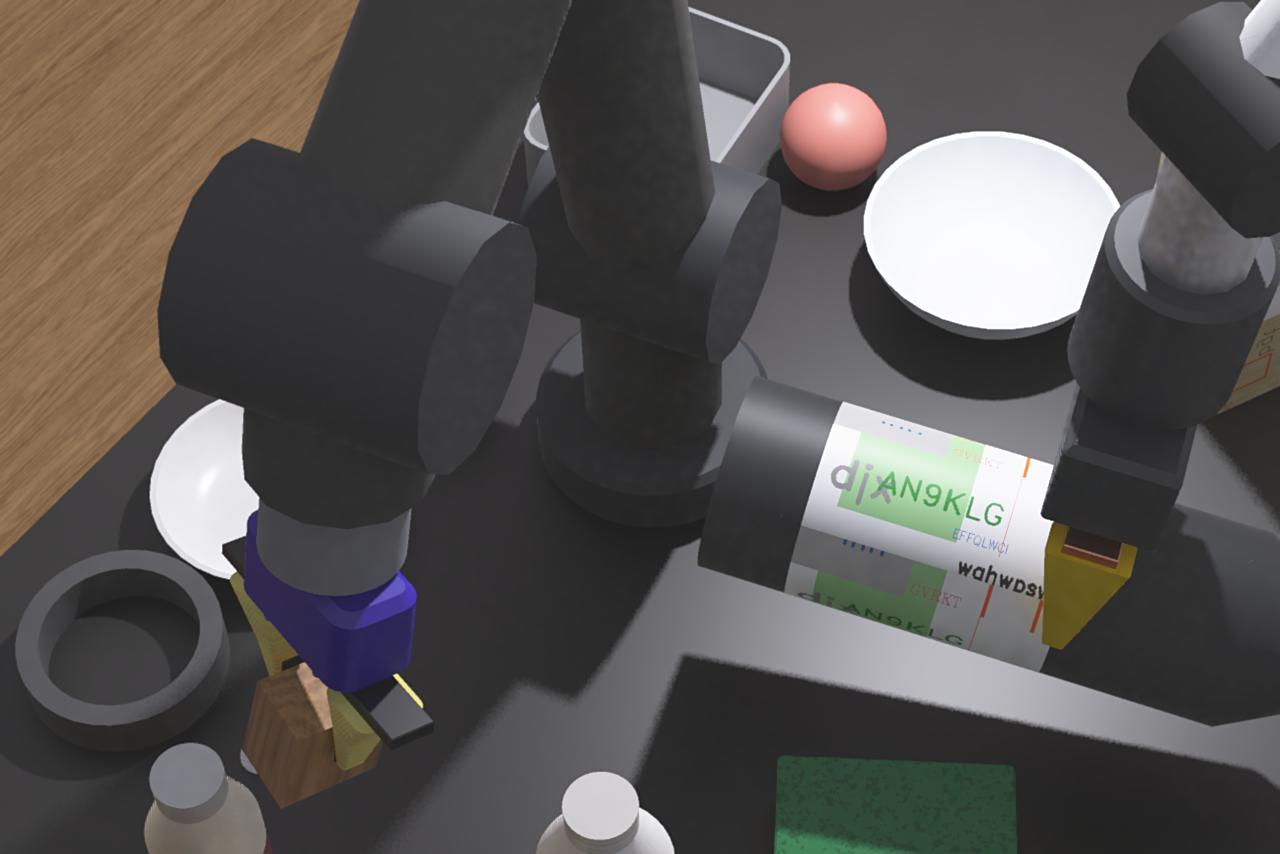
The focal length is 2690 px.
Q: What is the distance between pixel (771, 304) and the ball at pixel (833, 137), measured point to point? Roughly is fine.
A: 0.1 m.
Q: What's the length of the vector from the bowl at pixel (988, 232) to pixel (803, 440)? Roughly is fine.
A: 0.3 m.
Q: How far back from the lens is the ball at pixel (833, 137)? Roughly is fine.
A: 1.4 m.
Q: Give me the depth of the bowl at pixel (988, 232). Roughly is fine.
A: 1.4 m.
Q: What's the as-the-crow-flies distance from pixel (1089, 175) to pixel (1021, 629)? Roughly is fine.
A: 0.3 m.
